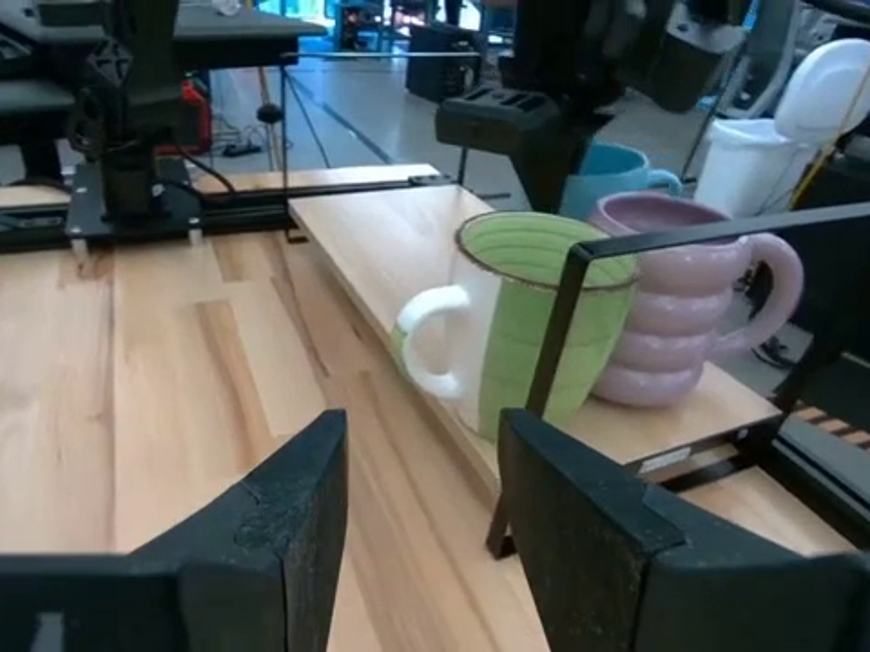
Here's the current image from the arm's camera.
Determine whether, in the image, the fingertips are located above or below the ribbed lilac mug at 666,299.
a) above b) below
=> b)
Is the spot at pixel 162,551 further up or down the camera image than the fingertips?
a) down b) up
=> a)
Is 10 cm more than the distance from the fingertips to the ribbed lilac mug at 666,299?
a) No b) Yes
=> a)
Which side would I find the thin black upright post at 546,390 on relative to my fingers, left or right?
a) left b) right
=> b)
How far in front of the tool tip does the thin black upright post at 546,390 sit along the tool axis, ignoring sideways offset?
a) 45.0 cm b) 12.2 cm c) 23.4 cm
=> b)
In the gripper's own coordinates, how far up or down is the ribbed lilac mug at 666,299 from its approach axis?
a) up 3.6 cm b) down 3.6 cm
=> b)
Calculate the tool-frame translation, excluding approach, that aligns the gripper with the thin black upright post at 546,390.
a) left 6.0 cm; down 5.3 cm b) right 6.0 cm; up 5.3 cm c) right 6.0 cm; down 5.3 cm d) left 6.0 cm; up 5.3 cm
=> c)
